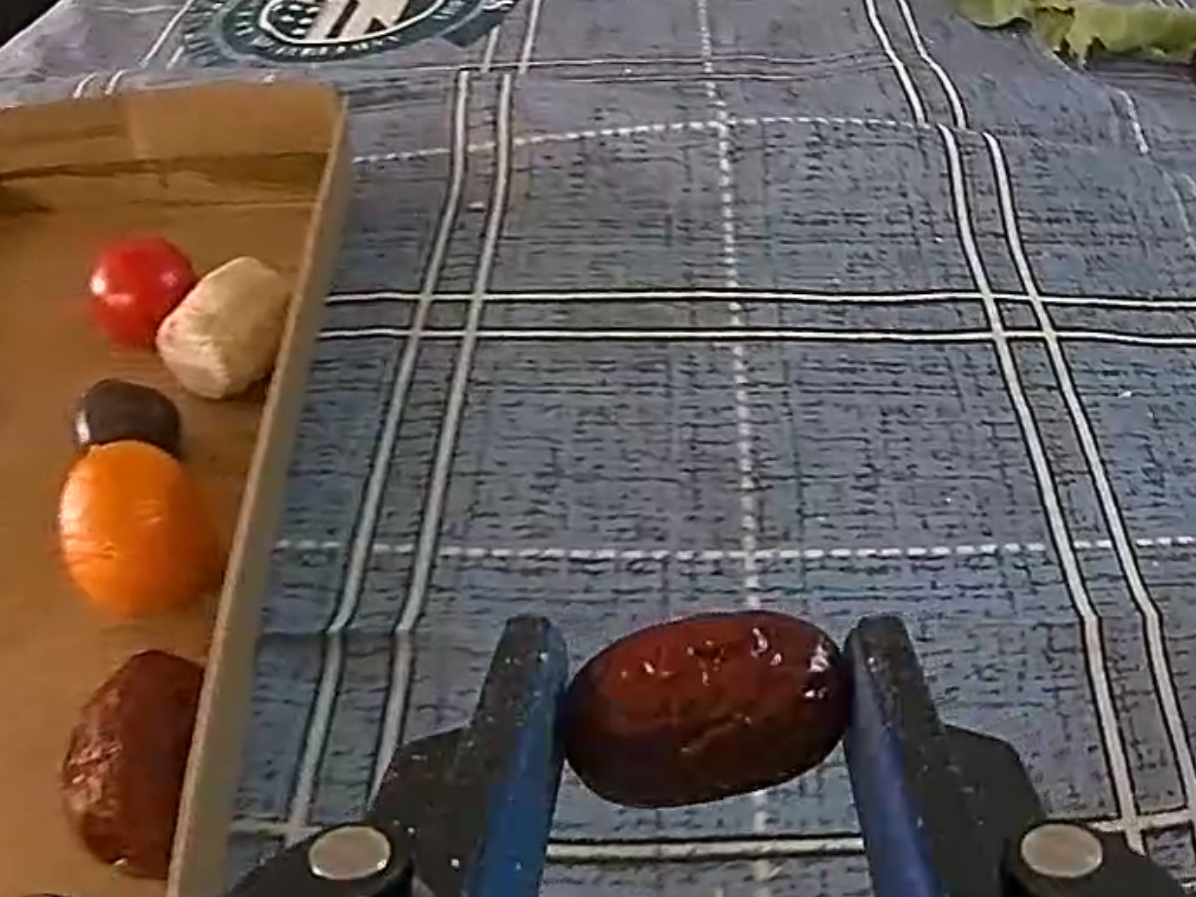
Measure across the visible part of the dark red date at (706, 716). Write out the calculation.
Actual size ≈ 2.0 cm
Edges: (683, 618), (726, 797)
Size in pixels = √((726 - 683)² + (797 - 618)²) = 184 px
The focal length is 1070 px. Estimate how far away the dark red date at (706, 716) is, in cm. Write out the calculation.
Distance from the camera = focal length · actual size / size in pixels = 1070 · 2.0 / 184 = 11.6 cm
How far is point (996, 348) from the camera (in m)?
0.28
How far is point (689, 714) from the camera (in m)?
0.11
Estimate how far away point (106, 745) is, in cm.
15.5
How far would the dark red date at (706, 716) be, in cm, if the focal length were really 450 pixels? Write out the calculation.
Distance from the camera = focal length · actual size / size in pixels = 450 · 2.0 / 184 = 4.9 cm
